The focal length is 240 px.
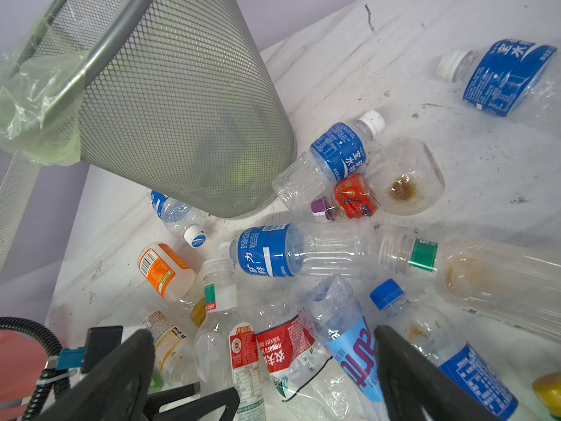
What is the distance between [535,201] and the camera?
263 mm

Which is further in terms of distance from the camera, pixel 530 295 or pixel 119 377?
pixel 530 295

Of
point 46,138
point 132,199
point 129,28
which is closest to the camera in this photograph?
point 129,28

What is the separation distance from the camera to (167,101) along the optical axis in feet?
0.594

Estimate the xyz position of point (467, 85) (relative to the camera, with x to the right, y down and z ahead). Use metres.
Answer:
(0.209, -0.132, 0.281)

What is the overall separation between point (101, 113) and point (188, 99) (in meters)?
0.065

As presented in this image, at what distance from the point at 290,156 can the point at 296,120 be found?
0.281 ft

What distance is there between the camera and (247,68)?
235mm

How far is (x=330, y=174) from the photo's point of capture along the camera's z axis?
307 mm

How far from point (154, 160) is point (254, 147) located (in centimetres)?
11.7

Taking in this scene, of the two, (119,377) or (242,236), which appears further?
(242,236)

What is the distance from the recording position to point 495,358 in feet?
0.783

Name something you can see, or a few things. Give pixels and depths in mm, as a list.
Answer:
- bin (164, 109): 184 mm
- held bottle (215, 328): 281 mm
- red-labelled crushed bottle (286, 350): 257 mm

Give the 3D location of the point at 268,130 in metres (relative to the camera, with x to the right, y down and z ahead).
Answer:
(-0.016, -0.095, 0.298)

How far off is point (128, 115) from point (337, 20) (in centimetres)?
44.9

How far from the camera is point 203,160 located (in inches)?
9.85

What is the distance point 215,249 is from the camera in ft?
1.319

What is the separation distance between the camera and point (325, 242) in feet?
0.937
